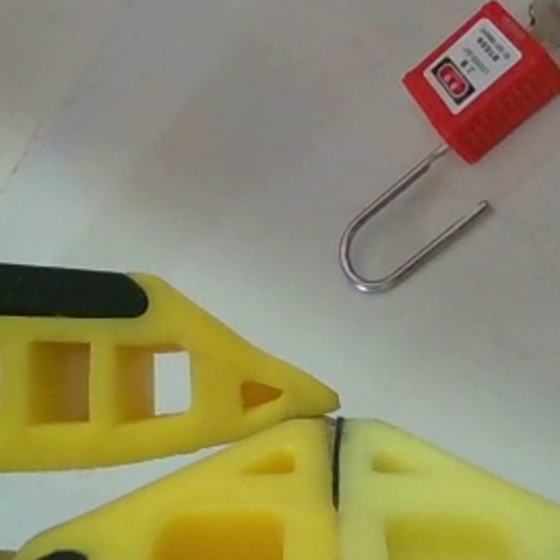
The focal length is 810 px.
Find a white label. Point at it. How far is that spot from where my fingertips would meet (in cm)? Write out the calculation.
Where the fingertips would meet: pixel (338, 466), depth ≈ 9.4 cm
White label: pixel (480, 56), depth ≈ 28.2 cm
Ahead = object depth - fingertip depth = 28.2 - 9.4 = 18.8 cm
Right of the fingertips ≈ 5.2 cm
Down from the fingertips ≈ -7.5 cm
Total distance = √(ahead² + right² + down²) = √(18.8² + 5.2² + (-7.5)²) = 20.9 cm
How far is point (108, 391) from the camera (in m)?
0.11
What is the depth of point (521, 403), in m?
0.24
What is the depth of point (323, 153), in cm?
33.8
